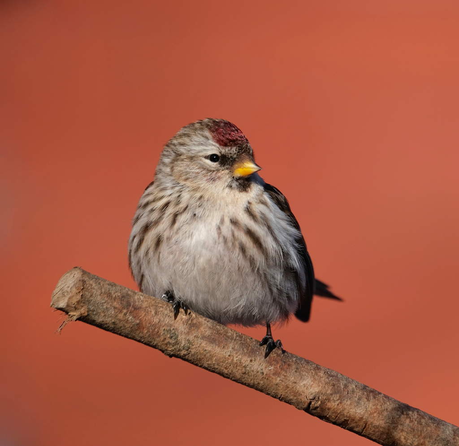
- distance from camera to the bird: 22.6 centimetres
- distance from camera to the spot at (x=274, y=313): 24.6 centimetres
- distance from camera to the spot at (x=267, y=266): 23.3 centimetres
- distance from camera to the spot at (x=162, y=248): 23.0 centimetres
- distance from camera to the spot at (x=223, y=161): 23.4 centimetres
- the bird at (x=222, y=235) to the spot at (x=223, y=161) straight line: 2.3 centimetres
